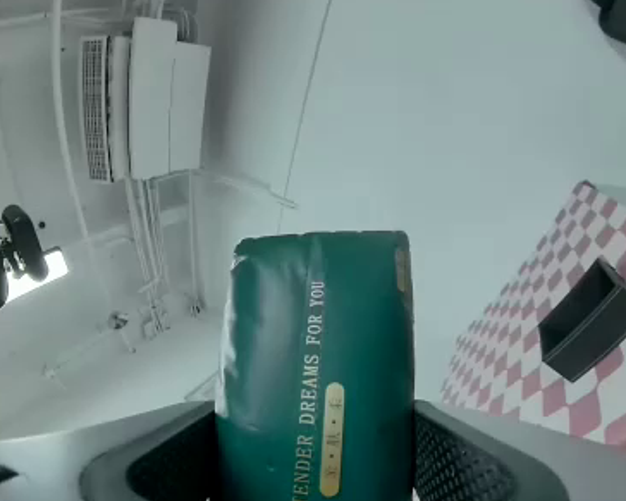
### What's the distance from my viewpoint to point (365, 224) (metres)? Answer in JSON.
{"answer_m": 1.44}

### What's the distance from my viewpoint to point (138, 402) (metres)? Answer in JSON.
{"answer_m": 1.89}

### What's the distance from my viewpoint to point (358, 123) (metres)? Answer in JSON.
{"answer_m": 1.25}

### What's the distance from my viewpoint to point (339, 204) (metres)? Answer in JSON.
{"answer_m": 1.49}

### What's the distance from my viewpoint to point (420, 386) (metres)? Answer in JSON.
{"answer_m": 1.62}

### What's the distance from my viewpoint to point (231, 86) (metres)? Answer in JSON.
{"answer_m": 1.62}

